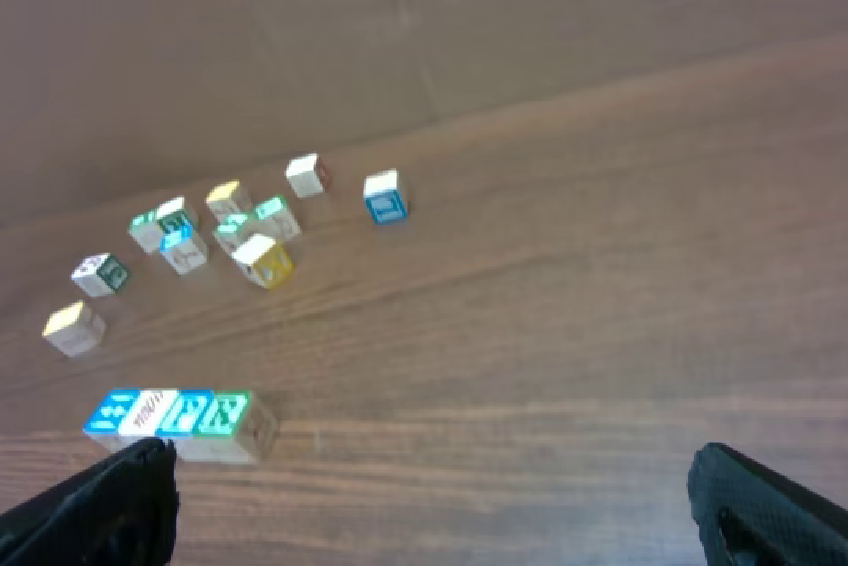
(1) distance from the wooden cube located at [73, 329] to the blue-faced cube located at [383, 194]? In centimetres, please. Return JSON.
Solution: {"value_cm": 28.7}
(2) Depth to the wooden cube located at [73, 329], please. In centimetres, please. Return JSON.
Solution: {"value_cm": 42.6}
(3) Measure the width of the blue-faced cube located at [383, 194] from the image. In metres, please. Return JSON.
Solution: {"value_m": 0.035}
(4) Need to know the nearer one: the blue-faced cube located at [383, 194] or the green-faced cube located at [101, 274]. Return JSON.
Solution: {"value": "blue-faced cube"}
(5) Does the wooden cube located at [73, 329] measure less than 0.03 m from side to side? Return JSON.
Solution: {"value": false}
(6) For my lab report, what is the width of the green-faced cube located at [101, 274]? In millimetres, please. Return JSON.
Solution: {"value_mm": 43}
